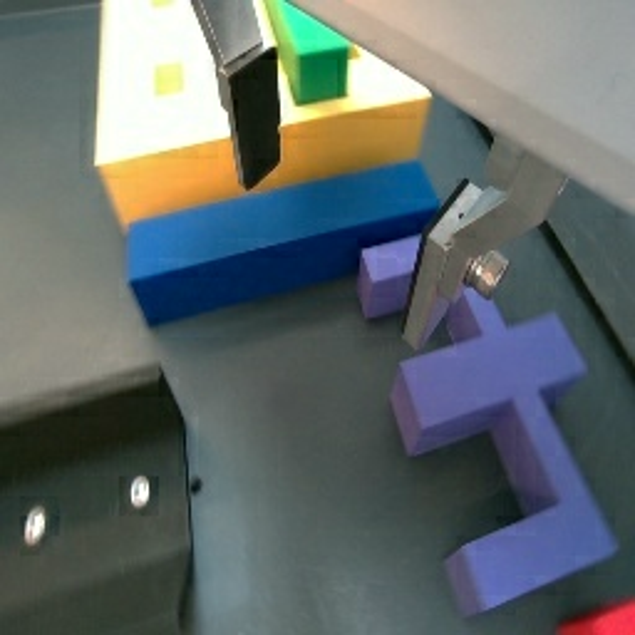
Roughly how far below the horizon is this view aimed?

55°

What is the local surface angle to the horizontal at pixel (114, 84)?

3°

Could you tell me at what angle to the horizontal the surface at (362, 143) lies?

90°

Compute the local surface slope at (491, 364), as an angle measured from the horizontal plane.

0°

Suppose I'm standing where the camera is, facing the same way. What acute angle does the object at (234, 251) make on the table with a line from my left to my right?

15°

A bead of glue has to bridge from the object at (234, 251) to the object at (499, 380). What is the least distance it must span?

0.05 meters

